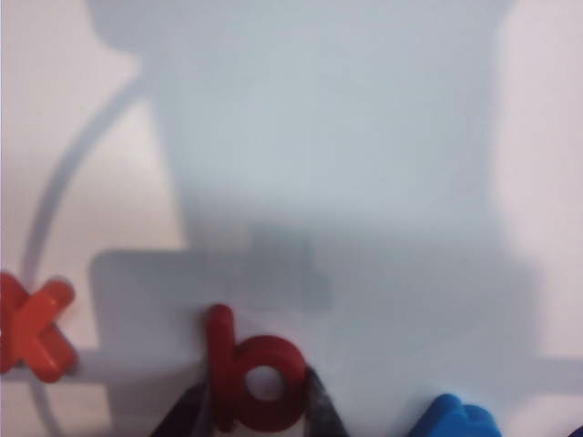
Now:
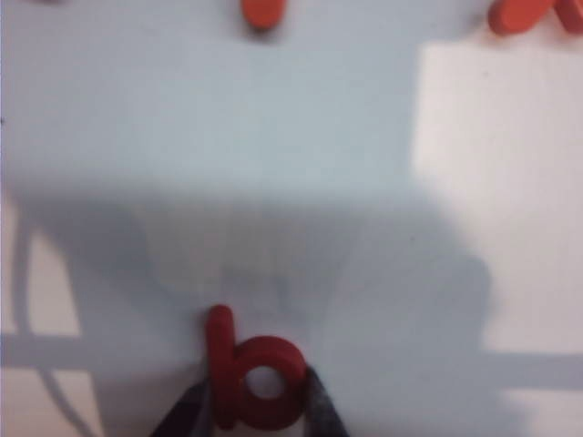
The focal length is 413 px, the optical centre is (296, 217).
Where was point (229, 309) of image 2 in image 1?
moved
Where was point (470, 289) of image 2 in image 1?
out of view
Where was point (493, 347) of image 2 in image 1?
out of view
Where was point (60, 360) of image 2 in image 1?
out of view
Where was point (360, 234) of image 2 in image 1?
out of view
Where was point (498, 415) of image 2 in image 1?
out of view
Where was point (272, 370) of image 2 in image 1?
moved
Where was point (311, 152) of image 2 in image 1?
out of view
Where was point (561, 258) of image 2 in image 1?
out of view
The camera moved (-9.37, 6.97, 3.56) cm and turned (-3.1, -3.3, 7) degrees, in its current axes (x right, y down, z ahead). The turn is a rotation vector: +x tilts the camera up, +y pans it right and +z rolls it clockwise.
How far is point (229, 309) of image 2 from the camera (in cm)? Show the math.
Match in image 1: it moved, so can't triangulate
Depth by eye: about 9.3 cm
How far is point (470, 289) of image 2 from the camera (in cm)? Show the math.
Match in image 1: out of view, so can't triangulate
Depth by eye: about 9.1 cm
